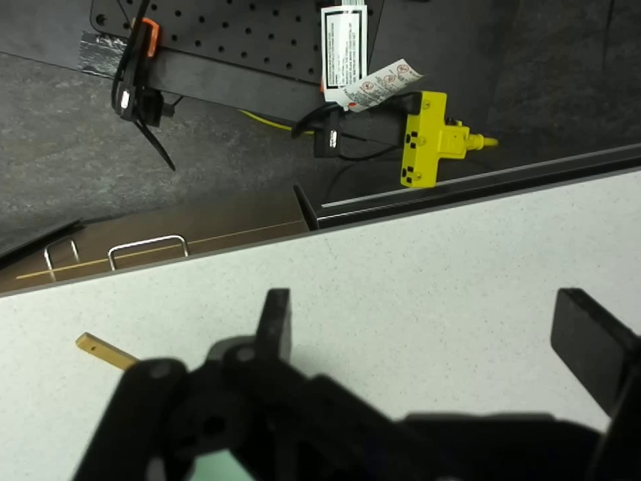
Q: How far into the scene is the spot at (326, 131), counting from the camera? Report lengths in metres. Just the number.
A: 0.548
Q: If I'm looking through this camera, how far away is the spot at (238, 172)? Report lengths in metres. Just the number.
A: 1.369
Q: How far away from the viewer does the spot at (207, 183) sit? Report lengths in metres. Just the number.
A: 1.369
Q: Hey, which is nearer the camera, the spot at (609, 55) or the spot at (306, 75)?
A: spot at (306, 75)
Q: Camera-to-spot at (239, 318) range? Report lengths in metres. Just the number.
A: 0.590
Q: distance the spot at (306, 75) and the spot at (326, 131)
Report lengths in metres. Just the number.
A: 0.065
